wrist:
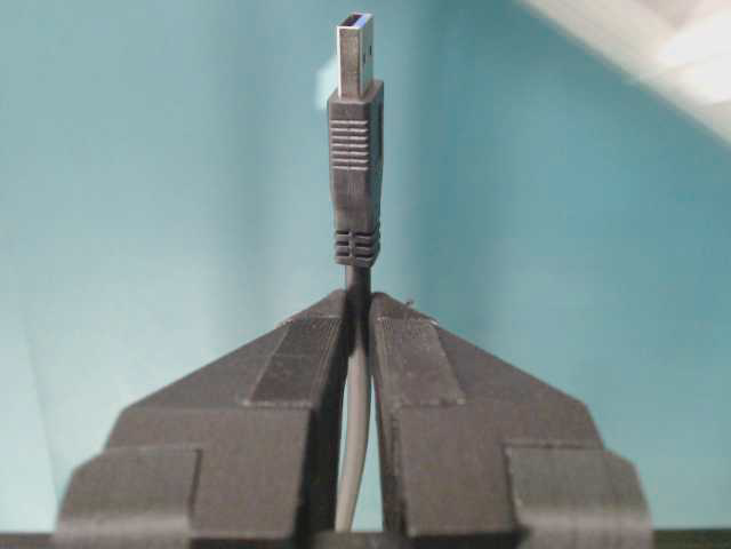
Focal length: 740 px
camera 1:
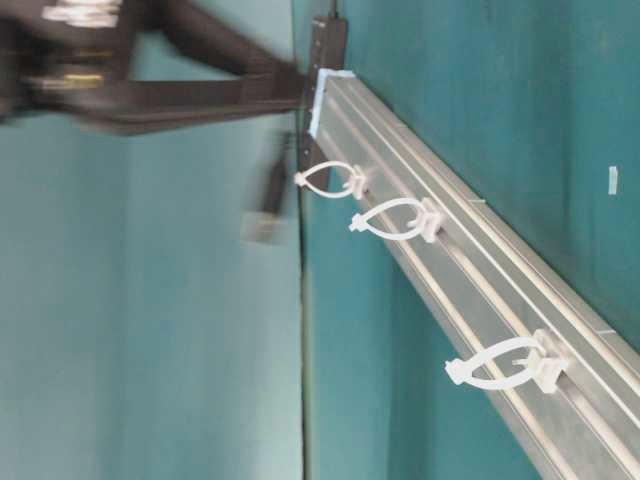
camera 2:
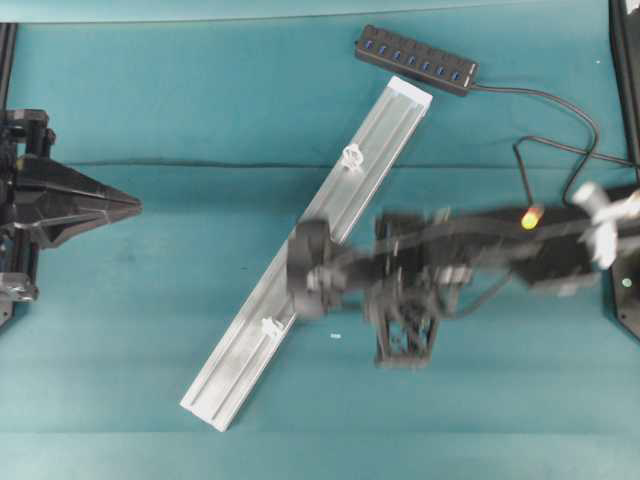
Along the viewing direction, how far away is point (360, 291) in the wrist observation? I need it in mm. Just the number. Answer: 157
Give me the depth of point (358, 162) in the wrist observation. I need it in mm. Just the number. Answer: 147
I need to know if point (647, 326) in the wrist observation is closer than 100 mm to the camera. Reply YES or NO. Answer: NO
